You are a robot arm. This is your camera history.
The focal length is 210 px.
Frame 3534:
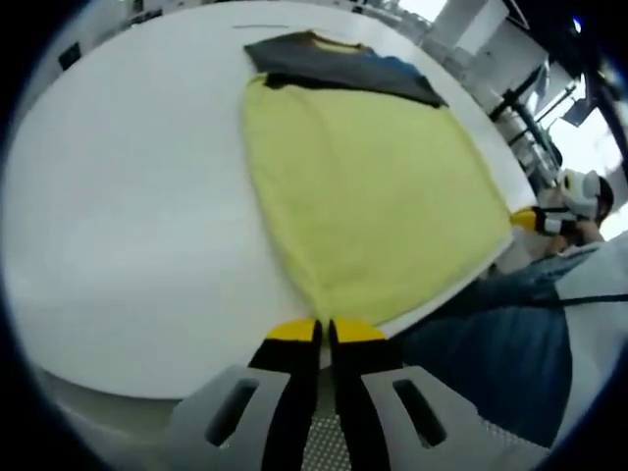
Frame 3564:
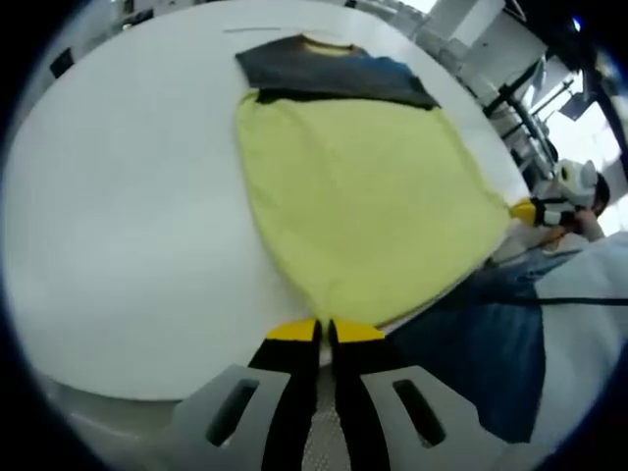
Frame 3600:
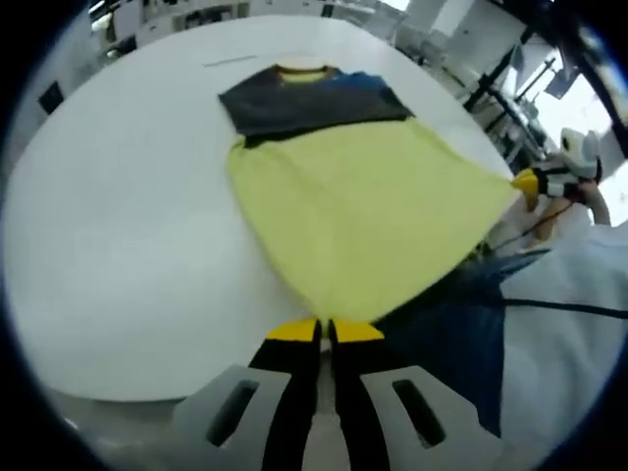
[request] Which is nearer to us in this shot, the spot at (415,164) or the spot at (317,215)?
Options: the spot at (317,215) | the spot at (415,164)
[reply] the spot at (317,215)
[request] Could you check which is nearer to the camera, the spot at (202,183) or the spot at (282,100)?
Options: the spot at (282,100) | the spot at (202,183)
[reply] the spot at (202,183)
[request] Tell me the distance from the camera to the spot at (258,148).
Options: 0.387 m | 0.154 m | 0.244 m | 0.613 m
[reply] 0.244 m
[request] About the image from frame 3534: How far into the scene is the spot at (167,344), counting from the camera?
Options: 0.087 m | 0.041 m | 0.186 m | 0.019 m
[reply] 0.087 m
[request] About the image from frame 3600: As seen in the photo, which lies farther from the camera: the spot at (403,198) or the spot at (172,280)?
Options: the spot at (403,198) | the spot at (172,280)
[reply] the spot at (403,198)
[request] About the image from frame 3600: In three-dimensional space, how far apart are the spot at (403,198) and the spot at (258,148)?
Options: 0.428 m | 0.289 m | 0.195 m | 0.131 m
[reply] 0.195 m
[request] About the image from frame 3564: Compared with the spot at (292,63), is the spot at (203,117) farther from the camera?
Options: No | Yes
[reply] No
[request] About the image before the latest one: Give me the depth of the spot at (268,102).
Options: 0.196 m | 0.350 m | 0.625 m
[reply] 0.196 m
